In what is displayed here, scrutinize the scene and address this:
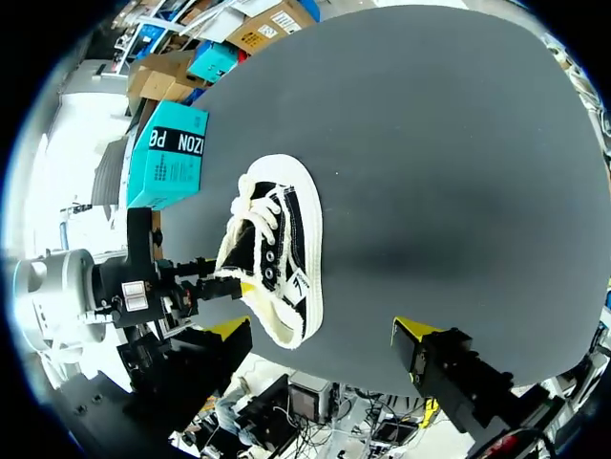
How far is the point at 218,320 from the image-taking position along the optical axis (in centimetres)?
40.9

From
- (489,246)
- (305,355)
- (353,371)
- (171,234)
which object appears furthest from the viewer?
(171,234)

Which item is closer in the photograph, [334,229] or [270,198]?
[270,198]

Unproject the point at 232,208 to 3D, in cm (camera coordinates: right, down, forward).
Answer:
(-10.1, -4.1, 21.7)

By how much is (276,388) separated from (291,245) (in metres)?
1.478

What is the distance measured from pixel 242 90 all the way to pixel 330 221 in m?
0.365

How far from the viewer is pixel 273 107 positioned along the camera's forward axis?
0.285 metres

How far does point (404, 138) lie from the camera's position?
0.199m

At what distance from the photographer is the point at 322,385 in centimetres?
89.5

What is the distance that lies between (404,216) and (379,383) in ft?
0.793

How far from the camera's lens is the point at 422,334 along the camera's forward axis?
0.085 meters

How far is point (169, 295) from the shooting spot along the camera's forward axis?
14.7 cm

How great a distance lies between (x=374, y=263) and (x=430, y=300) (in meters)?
0.082

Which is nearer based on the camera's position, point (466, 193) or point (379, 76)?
point (466, 193)

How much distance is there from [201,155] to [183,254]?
0.272 m

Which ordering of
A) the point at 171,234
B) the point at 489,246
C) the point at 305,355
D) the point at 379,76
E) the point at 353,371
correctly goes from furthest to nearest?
the point at 171,234 → the point at 305,355 → the point at 353,371 → the point at 379,76 → the point at 489,246

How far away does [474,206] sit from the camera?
0.559 feet

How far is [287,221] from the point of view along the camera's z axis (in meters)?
0.227

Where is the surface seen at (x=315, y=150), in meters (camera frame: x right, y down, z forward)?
(-0.004, -0.128, 0.255)

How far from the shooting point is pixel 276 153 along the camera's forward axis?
28.8cm

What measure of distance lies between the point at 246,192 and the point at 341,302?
18.1 centimetres

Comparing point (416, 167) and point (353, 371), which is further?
point (353, 371)

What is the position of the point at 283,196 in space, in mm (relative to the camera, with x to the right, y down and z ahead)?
(-41, -54, 225)
